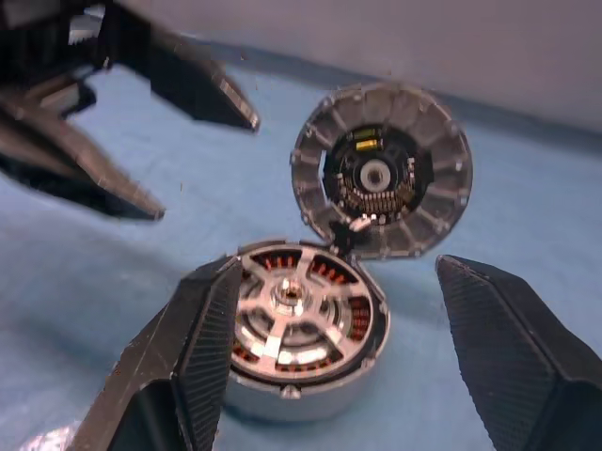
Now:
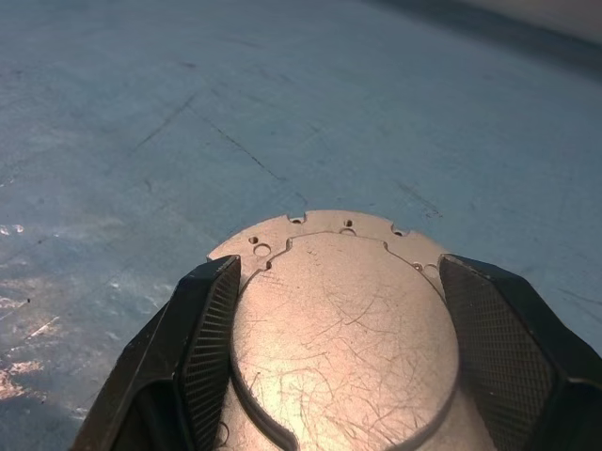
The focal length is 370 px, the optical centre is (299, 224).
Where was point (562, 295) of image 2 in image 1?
[417, 272]
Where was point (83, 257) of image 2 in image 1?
[119, 277]
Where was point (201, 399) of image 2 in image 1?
on the gripper
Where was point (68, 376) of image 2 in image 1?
[126, 338]
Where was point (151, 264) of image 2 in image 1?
[164, 276]
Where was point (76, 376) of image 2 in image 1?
[131, 337]
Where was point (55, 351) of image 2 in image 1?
[115, 327]
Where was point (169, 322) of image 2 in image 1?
on the gripper
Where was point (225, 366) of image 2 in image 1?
on the gripper
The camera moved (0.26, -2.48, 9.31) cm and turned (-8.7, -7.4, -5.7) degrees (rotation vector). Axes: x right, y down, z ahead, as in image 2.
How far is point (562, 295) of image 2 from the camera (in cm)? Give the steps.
Match in image 1: (417, 272)
Lens distortion: small
Without the rotation = (417, 272) rotated by (8.7, 7.4, 5.7) degrees = (468, 231)
Parallax in x = 468 - 562 = -94 px
Pixels from centre = 468 - 299 = 169 px
Depth = (focal length * move right - pixels from centre * move ahead) / parallax = (370 * 0.26 - 169 * 9.31) / (-94) = (96.2 - 1573.39) / (-94) = -1477.19 / (-94) = 15.7 cm
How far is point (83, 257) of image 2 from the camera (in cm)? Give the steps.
Match in image 1: (119, 277)
Lens distortion: small
Without the rotation = (119, 277) rotated by (8.7, 7.4, 5.7) degrees = (174, 204)
Parallax in x = 174 - 83 = 91 px
Pixels from centre = 174 - 299 = -125 px
Depth = (focal length * move right - pixels from centre * move ahead) / parallax = (370 * 0.26 - (-125) * 9.31) / 91 = (96.2 - (-1163.75)) / 91 = 1259.95 / 91 = 13.8 cm
